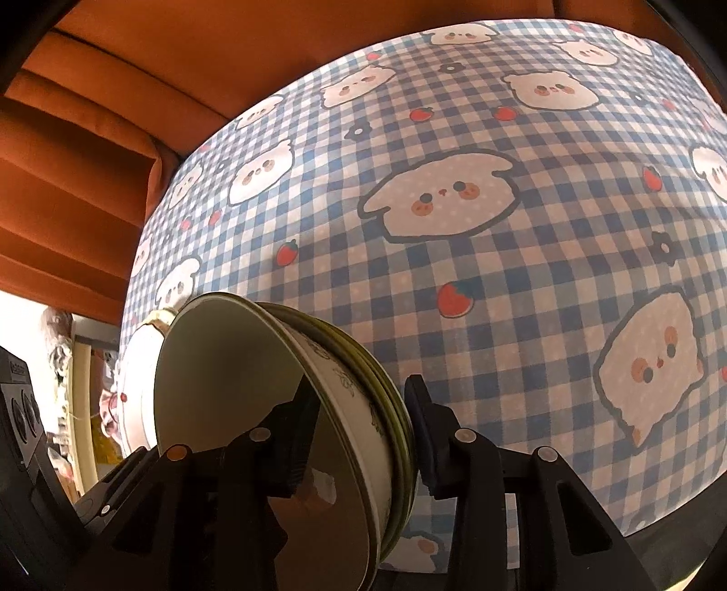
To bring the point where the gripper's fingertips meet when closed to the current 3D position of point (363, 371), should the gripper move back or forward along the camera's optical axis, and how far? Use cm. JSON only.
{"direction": "back", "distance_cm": 3.9}

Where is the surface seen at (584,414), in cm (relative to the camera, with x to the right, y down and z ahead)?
(12.7, 5.8, 11.4)

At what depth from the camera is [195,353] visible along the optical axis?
113mm

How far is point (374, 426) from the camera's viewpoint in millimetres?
79

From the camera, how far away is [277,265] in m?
0.229

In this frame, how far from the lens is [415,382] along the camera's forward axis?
10.6 centimetres

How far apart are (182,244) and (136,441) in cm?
27.0

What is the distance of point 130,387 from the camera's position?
0.240m

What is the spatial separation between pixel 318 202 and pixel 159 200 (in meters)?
0.444

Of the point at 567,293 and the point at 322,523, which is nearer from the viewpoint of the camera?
the point at 322,523

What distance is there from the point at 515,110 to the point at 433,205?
0.134 metres

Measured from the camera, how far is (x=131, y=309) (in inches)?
14.65

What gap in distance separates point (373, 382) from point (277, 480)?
4.4cm

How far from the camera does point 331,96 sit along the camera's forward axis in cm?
27.6

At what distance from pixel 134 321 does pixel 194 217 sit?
20.9cm

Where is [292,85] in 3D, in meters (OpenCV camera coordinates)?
(-0.110, -0.359, 0.327)

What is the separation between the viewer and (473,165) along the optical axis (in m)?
0.177

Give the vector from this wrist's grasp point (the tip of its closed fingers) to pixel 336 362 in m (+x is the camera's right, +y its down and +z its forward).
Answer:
(-0.009, -0.020, -0.041)

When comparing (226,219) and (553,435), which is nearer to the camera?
(553,435)

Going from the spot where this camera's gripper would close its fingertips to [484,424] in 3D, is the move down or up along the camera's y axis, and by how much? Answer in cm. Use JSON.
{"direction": "down", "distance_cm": 2.7}

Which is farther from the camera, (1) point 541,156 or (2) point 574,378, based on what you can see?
(1) point 541,156

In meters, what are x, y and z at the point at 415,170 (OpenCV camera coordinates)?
(0.042, -0.111, 0.197)

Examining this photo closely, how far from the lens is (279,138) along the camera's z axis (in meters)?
0.290

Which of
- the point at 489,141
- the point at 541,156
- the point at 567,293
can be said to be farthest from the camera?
the point at 489,141

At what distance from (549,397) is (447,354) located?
67 mm

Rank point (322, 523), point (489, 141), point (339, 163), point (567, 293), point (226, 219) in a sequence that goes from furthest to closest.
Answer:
point (226, 219) → point (339, 163) → point (489, 141) → point (567, 293) → point (322, 523)

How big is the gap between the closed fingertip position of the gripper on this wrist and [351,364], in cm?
4.3
